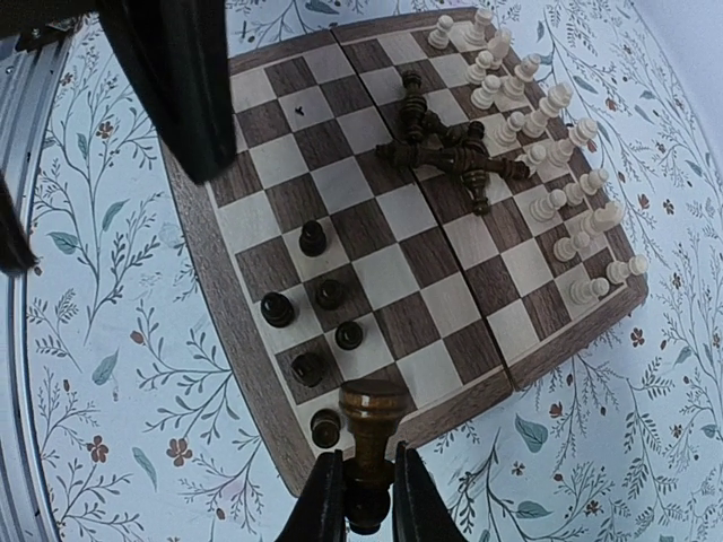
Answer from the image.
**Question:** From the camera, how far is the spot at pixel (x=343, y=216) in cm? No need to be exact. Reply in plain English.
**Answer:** Around 22 centimetres.

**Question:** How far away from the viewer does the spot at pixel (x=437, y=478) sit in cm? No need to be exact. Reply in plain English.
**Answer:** Estimated at 22 centimetres.

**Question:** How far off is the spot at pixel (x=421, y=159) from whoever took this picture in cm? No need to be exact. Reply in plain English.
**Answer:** Roughly 22 centimetres from the viewpoint.

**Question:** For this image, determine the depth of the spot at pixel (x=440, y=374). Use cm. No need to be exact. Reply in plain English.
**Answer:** It's roughly 21 centimetres from the lens.

